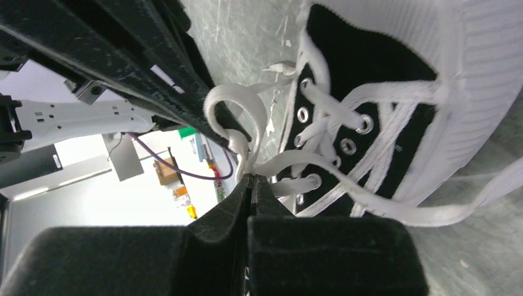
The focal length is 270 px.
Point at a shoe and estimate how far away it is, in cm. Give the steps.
Location: (407, 83)
Endpoints: (205, 113), (505, 113)
Span in pixels = 505 - 205 = 300 px
Real span ≈ 11.3 cm
Distance from the camera = focal length · real span / span in pixels = 270 · 11.3 / 300 = 10.2 cm
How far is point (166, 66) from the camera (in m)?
0.105
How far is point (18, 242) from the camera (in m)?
3.079
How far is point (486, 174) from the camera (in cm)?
11.9
